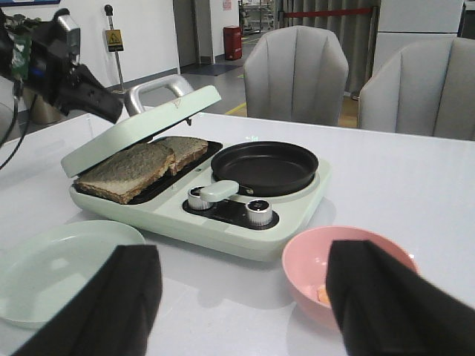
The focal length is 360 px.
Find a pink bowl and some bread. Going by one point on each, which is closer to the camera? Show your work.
Pink bowl: pixel (306, 252), depth ≈ 41.6 cm
Bread: pixel (126, 173), depth ≈ 54.0 cm
Depths: 41.6 < 54.0
Closer to the camera: pink bowl
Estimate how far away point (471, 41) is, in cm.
117.7
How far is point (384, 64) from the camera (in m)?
1.25
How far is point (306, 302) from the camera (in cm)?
34.1
